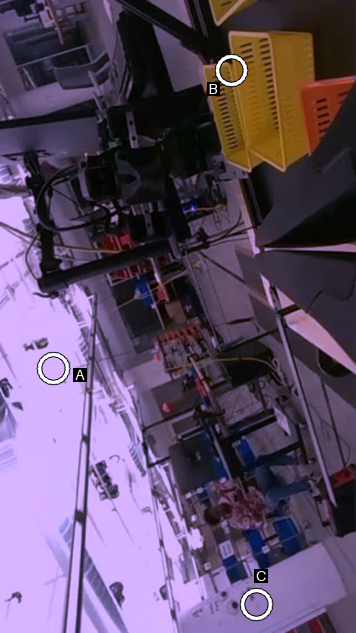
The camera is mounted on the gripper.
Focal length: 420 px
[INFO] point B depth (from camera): 0.6 m.
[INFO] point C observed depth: 4.1 m.
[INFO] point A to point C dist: 3.0 m.
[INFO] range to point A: 4.5 m.
